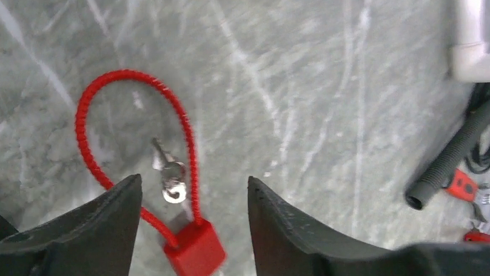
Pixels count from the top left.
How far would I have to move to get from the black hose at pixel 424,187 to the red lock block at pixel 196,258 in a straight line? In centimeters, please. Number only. 31.6
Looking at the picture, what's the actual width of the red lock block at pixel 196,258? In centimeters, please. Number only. 3.3
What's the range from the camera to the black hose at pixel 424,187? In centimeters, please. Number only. 36.1
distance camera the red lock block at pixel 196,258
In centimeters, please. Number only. 18.9
